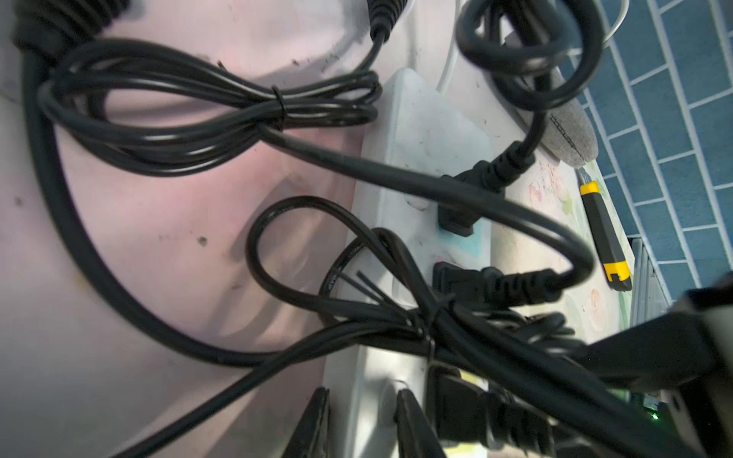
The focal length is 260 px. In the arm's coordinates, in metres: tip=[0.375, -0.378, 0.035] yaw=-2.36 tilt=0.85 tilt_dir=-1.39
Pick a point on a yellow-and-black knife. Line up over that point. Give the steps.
Yellow-and-black knife: pixel (602, 234)
Where the gripper would land: (358, 391)
Offset right in the picture ≈ 0.381 m
Offset up in the picture ≈ 0.108 m
Picture right, in the arm's axes = (cos(yaw), sin(yaw)) = (cos(-2.36), sin(-2.36)) = (-0.710, -0.704)
Picture up, in the arm's axes = (-sin(yaw), cos(yaw)) = (0.704, -0.710)
Move = offset right * picture right + offset up * picture up = 0.381 * (-0.710, -0.704) + 0.108 * (0.704, -0.710) = (-0.194, -0.345) m
New position = tip + move = (0.375, -0.378) + (-0.194, -0.345) = (0.181, -0.723) m
Length of the move = sqrt((-0.194)^2 + (-0.345)^2) = 0.396 m
Lined up before the move (within 0.02 m)? 0.396 >= 0.02, so no
